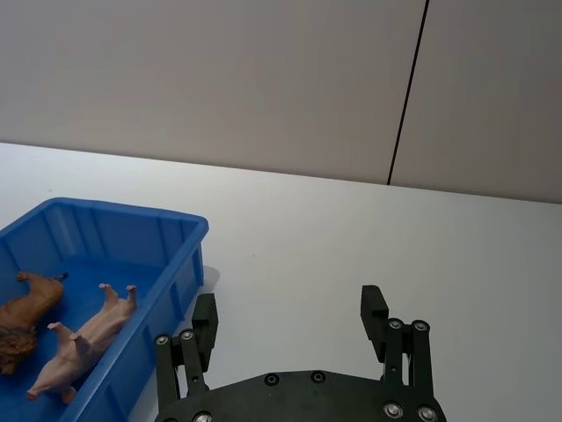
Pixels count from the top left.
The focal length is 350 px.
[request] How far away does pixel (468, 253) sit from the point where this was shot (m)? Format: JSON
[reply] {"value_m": 0.428}
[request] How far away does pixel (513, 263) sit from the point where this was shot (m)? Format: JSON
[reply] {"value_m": 0.413}
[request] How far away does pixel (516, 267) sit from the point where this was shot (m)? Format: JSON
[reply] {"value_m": 0.409}
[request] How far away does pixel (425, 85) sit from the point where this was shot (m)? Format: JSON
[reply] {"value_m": 0.487}
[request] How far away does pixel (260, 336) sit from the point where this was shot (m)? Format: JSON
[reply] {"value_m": 0.316}
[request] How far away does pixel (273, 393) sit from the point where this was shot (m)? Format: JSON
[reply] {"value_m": 0.107}
